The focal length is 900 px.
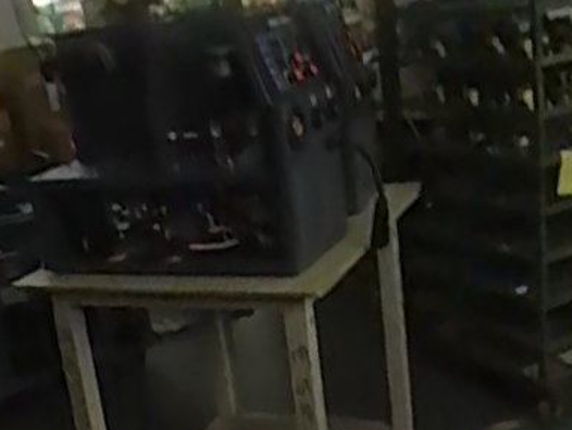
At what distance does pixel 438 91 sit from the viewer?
2739 mm

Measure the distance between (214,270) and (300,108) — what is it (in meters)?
0.362

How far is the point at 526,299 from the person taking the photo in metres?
2.558

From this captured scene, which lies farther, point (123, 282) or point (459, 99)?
point (459, 99)

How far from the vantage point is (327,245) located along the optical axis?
1766mm

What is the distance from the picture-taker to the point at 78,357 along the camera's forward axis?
5.556 feet

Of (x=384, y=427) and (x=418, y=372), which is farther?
(x=418, y=372)

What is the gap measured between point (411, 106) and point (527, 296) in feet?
2.152

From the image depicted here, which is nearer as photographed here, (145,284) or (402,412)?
(145,284)

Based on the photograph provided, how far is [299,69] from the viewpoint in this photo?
160.8 cm

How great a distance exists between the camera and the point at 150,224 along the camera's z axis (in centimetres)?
168.7

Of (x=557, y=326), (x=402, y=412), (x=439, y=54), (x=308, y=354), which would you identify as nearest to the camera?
(x=308, y=354)

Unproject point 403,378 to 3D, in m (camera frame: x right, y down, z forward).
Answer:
(0.299, 0.415, 2.273)

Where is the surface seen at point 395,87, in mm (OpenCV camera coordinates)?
(329, -385, 2733)

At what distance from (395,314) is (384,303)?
5.6cm

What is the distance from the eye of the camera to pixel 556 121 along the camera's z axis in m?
2.329

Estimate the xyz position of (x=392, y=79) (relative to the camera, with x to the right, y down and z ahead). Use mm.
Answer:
(326, -415, 2784)

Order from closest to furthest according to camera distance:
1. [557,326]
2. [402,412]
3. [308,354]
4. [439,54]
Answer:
[308,354], [402,412], [557,326], [439,54]

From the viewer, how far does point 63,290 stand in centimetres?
173.4

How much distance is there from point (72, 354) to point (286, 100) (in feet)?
2.091

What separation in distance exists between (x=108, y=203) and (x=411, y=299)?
1.224 metres

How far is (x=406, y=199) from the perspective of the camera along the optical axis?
2.105 metres

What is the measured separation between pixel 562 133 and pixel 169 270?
46.31 inches
